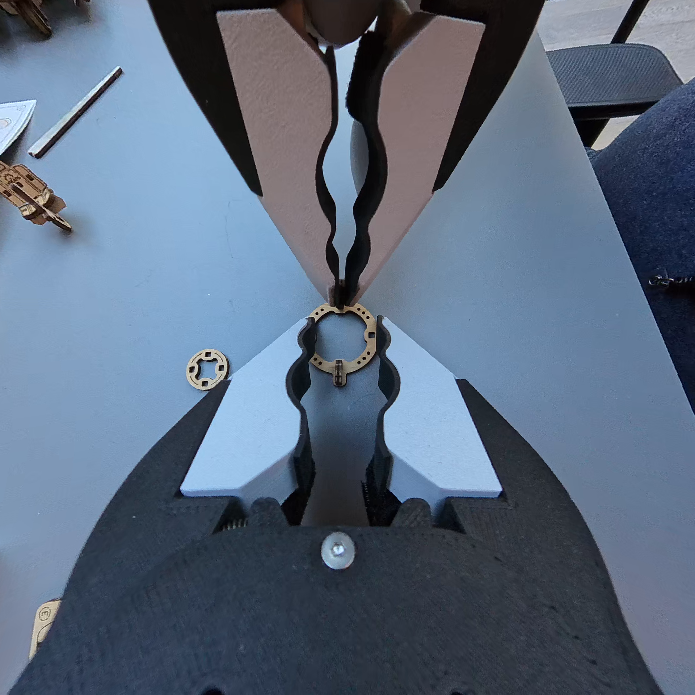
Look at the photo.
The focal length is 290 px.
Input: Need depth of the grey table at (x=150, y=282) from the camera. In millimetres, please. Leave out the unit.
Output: 172
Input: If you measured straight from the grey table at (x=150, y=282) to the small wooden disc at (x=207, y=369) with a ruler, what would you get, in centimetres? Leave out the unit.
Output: 6.8
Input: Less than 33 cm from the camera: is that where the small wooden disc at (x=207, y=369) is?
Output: yes
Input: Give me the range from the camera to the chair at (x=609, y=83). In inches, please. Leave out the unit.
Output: 12.7
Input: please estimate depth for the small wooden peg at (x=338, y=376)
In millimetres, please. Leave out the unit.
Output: 144
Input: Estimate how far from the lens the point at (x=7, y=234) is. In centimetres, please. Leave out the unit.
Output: 18.8
